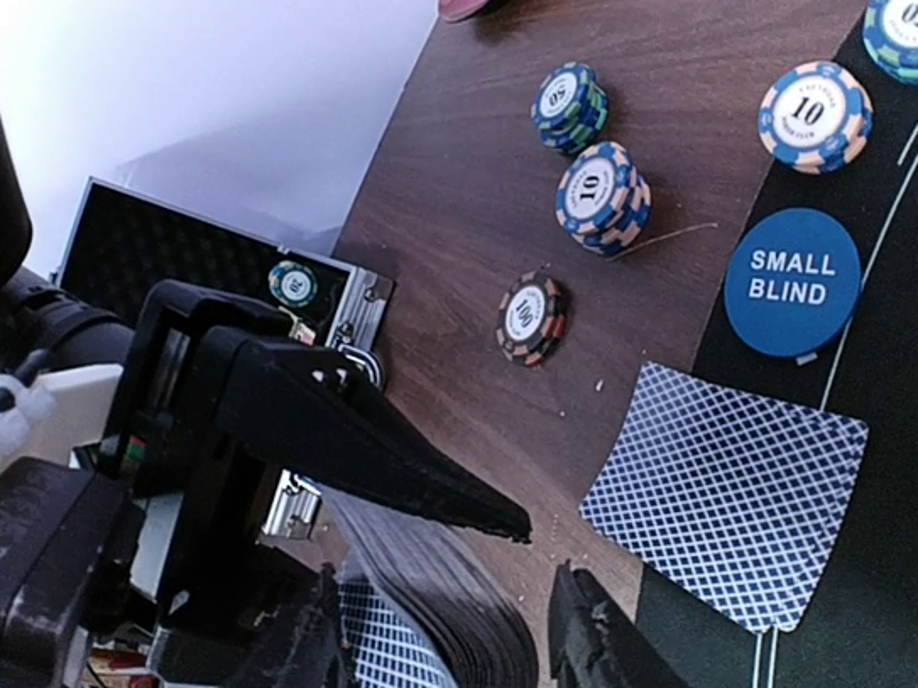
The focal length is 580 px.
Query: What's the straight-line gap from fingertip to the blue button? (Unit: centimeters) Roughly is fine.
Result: Something like 14 centimeters.
